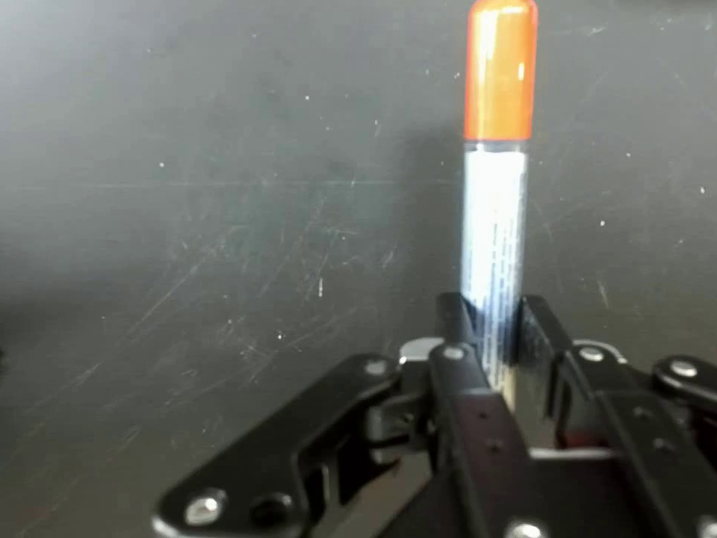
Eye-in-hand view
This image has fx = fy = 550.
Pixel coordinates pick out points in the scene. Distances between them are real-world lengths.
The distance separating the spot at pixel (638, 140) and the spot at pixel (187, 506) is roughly 0.221m.
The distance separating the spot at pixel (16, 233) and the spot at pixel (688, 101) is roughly 0.285m.
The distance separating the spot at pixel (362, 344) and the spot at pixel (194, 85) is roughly 0.129m.
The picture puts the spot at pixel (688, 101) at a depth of 0.221m.
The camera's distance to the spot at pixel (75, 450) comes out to 0.265m.
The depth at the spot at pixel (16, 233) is 0.237m.
